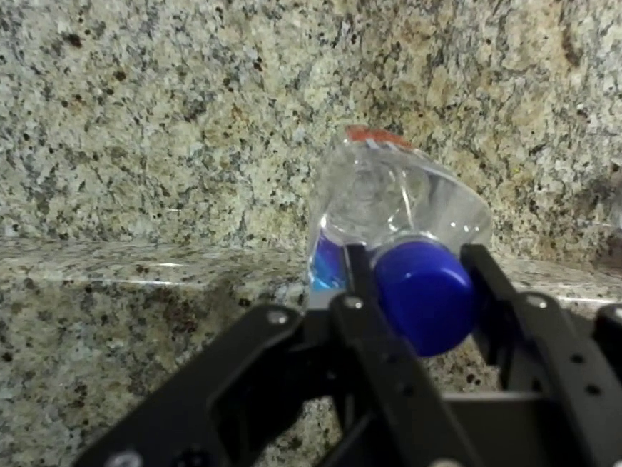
how far is the surface at (360, 263) from the surface at (455, 77) in real life

298 millimeters

Compute the depth of the surface at (360, 263) in camera coordinates.

154 millimeters

Depth estimate for the surface at (272, 115), please.

412 millimeters

how far away is the surface at (110, 330) from the camera in this shot

328 millimeters

For the log: distance between the surface at (110, 330) and the surface at (166, 458)?

268 millimeters

